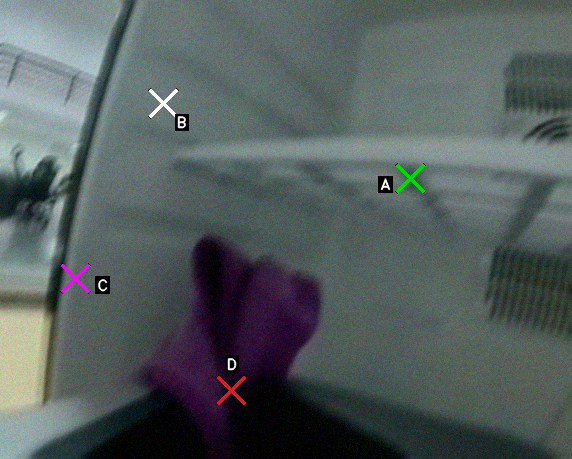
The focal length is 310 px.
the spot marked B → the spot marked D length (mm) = 127
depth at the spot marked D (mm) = 94
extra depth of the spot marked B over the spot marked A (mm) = 24
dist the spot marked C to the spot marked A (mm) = 141
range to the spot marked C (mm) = 113
